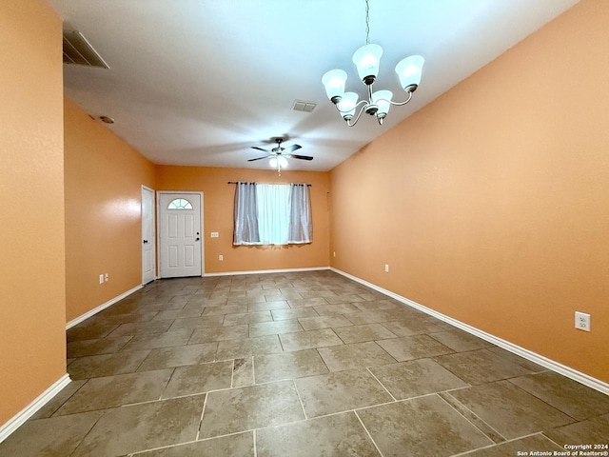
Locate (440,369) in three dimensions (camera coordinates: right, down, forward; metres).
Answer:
(1.06, 1.10, 1.79)

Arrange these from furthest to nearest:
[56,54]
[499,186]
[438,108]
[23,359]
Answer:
1. [438,108]
2. [499,186]
3. [56,54]
4. [23,359]

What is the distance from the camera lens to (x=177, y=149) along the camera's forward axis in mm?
4293

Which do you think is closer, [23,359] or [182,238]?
[23,359]

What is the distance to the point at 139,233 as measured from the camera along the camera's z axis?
4469 millimetres

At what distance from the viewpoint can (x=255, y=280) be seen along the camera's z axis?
5.01m

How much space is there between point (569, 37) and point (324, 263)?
5328mm

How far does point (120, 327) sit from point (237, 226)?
10.7 ft

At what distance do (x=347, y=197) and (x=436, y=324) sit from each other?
3118 millimetres

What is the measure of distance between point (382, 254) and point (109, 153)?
459 cm

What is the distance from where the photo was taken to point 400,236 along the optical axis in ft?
11.3

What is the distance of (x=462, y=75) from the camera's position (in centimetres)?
234

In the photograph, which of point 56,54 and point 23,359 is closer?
point 23,359

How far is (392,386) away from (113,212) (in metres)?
4.31

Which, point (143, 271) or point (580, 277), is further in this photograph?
point (143, 271)

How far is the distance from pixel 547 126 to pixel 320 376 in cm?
260

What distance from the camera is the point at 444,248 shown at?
106 inches

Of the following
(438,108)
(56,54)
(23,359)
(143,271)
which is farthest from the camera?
(143,271)

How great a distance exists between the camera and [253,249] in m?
5.80

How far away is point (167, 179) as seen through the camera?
17.4 feet

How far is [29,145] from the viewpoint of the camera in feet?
4.59

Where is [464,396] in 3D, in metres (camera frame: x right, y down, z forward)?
(1.04, 1.09, 1.50)

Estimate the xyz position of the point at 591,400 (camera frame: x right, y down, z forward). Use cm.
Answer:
(180, 108, 144)
